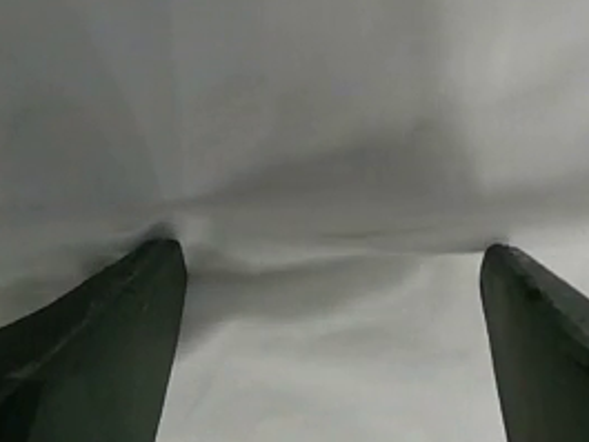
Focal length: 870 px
Of the surface at <5, 314> and the surface at <45, 432>, the more distant from the viewpoint is the surface at <5, 314>.
Of the surface at <470, 320> and the surface at <190, 249>, the more distant from the viewpoint is the surface at <470, 320>.
Seen from the camera, the surface at <445, 154> lies at a depth of 151 mm.
Along the camera's viewing axis, the surface at <103, 136> is 137 mm out.
From the lens, the surface at <210, 269> is about 155 mm away.
A straight line from the surface at <5, 314> to the surface at <103, 136> would be 38 mm long.
